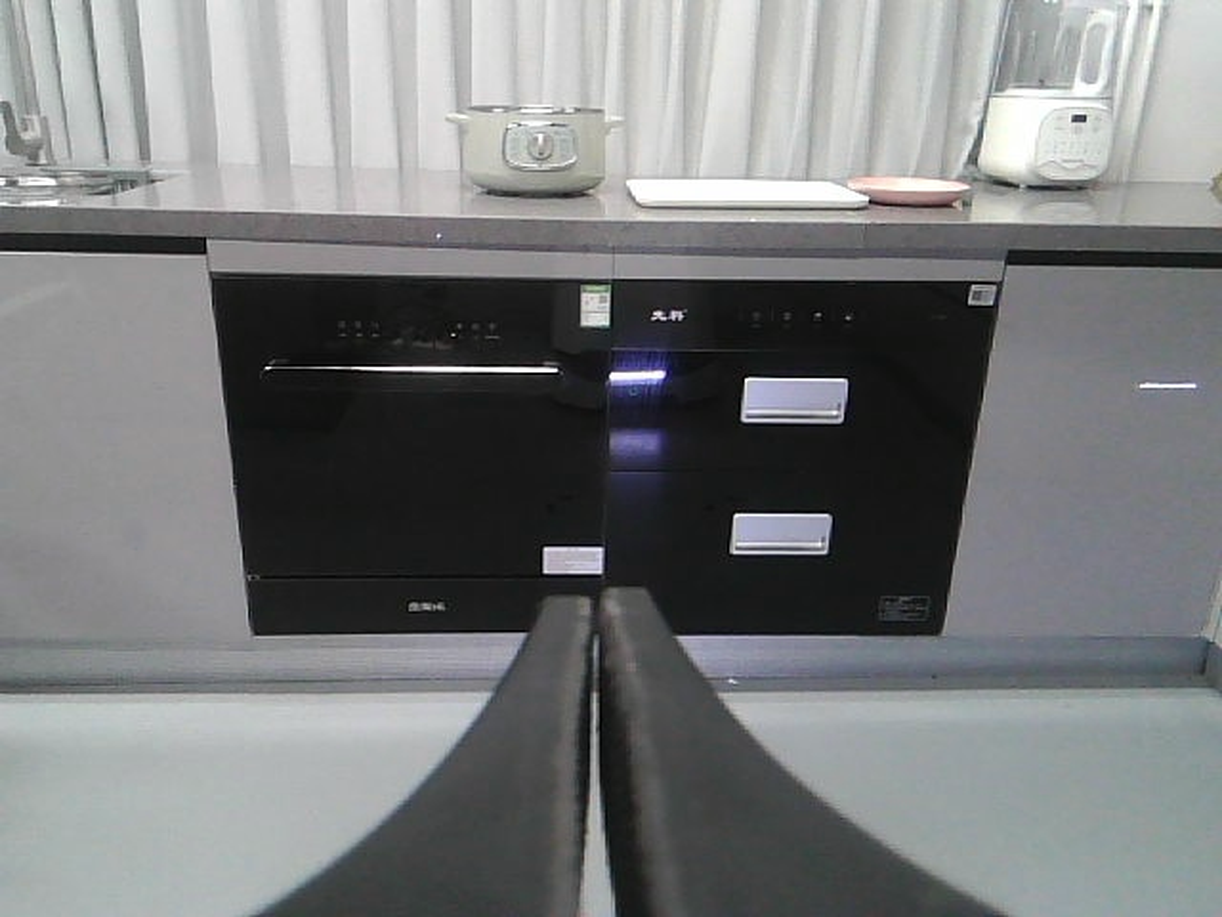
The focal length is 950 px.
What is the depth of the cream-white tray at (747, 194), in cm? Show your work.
True span ≈ 39.0 cm
Edge pixels: (631, 194), (865, 194)
Span in the image = 865 - 631 = 234 px
Depth = focal length · true span / span in the image = 950 · 39.0 / 234 = 158.3 cm
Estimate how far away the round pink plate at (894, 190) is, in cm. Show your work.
True span ≈ 17.9 cm
Edge pixels: (854, 189), (968, 194)
Span in the image = √((968 - 854)² + (194 - 189)²) = 114 px
Depth = focal length · true span / span in the image = 950 · 17.9 / 114 = 149.2 cm
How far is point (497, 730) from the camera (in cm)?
8.5
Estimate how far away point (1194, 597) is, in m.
1.64
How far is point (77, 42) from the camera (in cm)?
184.9
